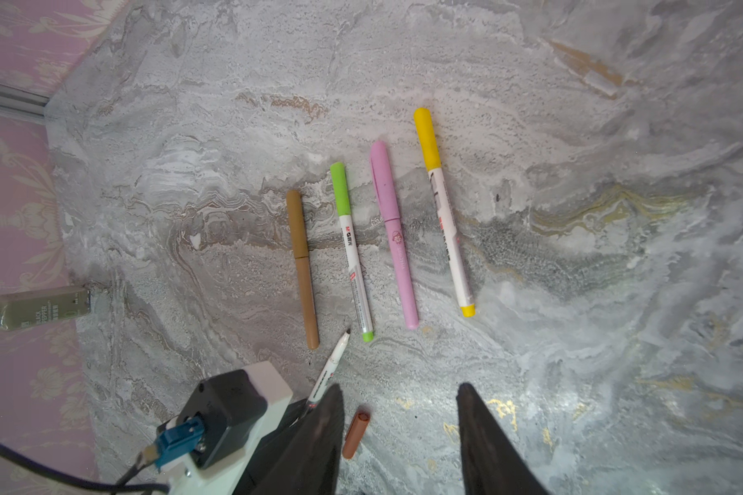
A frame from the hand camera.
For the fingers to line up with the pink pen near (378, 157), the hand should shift 0.013m to the left.
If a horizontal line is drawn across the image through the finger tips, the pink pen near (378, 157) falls above it.
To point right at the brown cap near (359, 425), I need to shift 0.032m to the left and 0.149m down.
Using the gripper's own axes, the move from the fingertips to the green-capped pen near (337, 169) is 0.049m to the left, 0.033m up and 0.172m forward.
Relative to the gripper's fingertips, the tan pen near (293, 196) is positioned 0.093m to the left, 0.007m up and 0.183m forward.
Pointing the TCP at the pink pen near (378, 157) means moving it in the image up.
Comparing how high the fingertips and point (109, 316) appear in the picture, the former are lower.
